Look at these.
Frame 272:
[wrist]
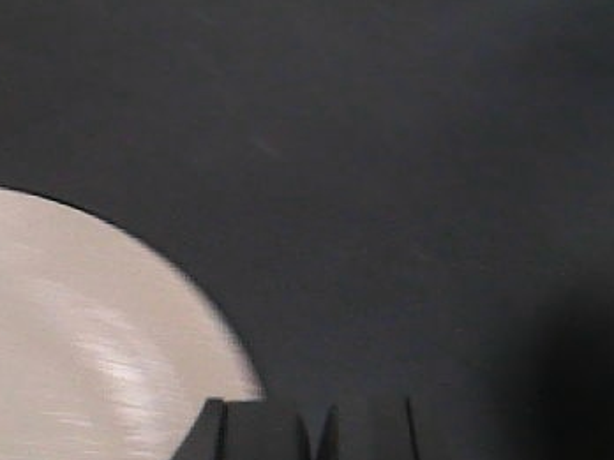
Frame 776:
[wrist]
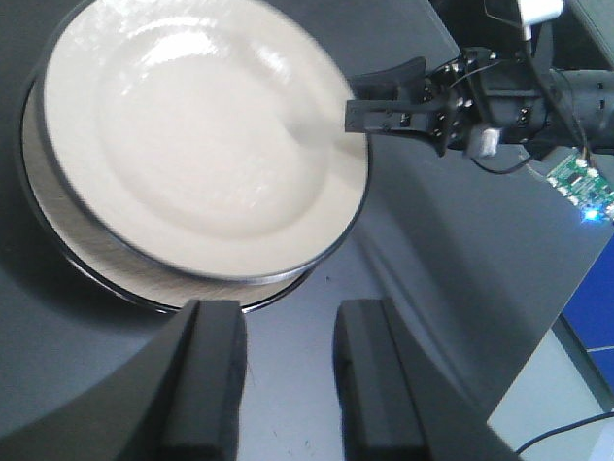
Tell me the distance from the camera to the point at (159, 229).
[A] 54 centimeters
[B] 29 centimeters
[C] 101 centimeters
[B]
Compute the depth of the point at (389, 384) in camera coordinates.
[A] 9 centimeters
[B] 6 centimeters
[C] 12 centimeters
[A]
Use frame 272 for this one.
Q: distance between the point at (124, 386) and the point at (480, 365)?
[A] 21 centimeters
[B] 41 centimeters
[A]
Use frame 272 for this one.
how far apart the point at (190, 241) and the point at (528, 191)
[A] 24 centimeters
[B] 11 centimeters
[A]
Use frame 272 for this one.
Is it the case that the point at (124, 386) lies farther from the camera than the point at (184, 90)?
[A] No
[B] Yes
[A]
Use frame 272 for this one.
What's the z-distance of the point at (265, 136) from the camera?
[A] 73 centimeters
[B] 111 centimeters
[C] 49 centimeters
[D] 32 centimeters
[C]
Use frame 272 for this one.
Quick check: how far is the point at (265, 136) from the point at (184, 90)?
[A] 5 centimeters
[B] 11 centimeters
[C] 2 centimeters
[A]
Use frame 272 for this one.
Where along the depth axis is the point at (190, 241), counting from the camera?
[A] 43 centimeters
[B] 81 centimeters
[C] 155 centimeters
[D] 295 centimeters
[A]
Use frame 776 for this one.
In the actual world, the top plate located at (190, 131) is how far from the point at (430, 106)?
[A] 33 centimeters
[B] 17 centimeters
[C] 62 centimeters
[B]
